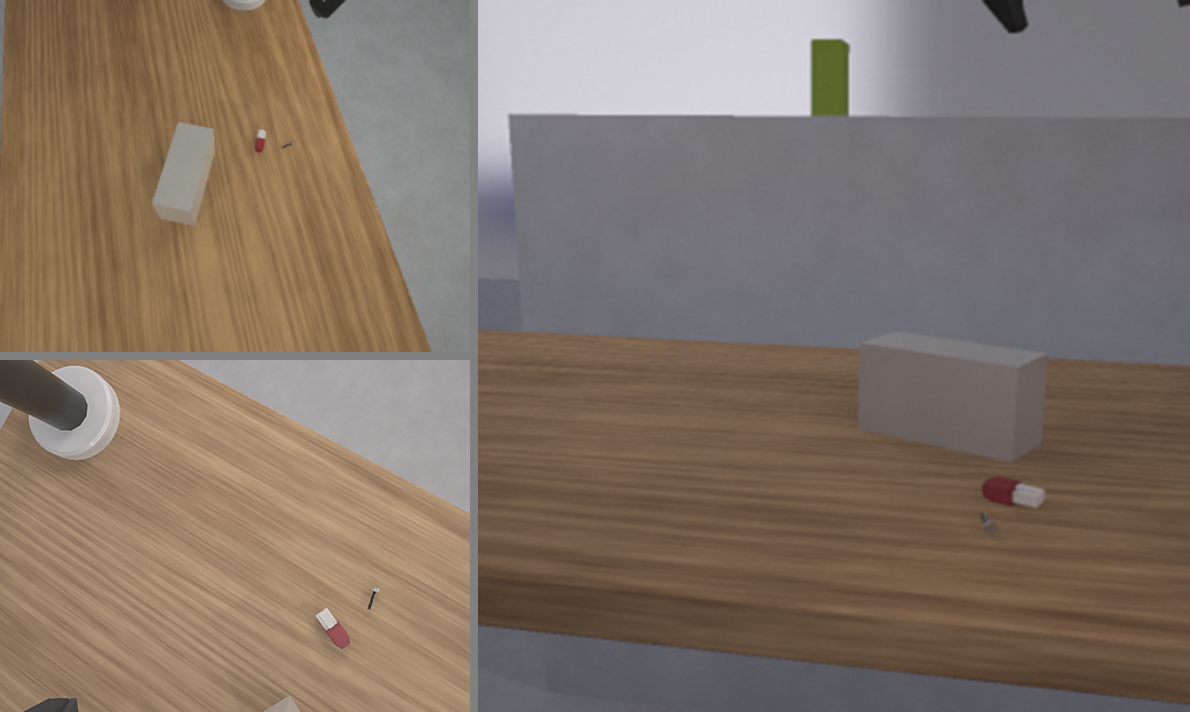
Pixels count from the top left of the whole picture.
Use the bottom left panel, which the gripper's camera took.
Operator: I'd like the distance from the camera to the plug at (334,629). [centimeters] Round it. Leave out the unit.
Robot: 35
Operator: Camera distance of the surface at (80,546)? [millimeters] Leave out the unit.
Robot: 413
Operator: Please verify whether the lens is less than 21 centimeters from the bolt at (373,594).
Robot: No
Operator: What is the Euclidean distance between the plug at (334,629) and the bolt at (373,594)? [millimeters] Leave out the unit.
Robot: 46
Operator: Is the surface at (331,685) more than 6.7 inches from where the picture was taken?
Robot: Yes
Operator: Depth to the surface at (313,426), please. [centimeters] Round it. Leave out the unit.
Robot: 100
